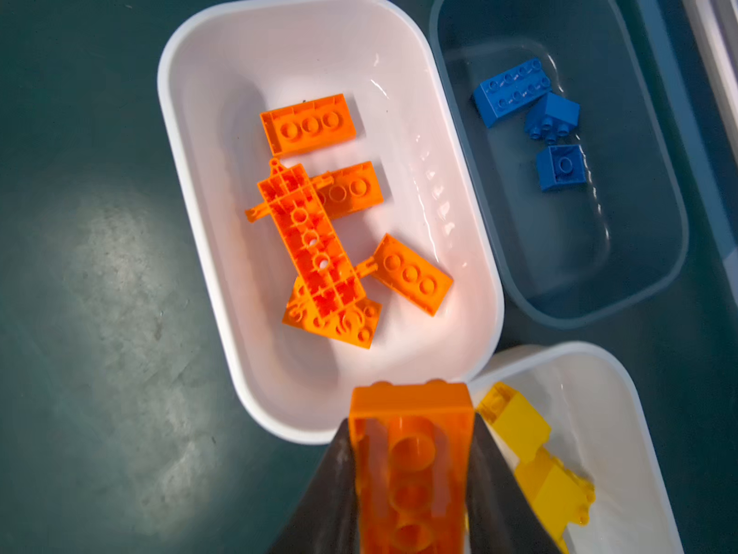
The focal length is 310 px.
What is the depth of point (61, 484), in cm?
19.7
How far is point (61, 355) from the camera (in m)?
0.204
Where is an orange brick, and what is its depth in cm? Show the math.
Location: (304, 128)
Opposite edges: (267, 136), (350, 116)
Apparent size = sqrt((350 - 267)^2 + (136 - 116)^2) = 85 px
Actual size: about 6.5 cm
Depth = focal length * actual size / apparent size = 310 * 6.5 / 85 = 23.7 cm
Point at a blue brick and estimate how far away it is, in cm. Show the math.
Location: (516, 87)
Opposite edges: (501, 74), (521, 107)
Apparent size = sqrt((521 - 501)^2 + (107 - 74)^2) = 39 px
Actual size: about 3.2 cm
Depth = focal length * actual size / apparent size = 310 * 3.2 / 39 = 25.4 cm
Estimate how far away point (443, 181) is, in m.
0.232
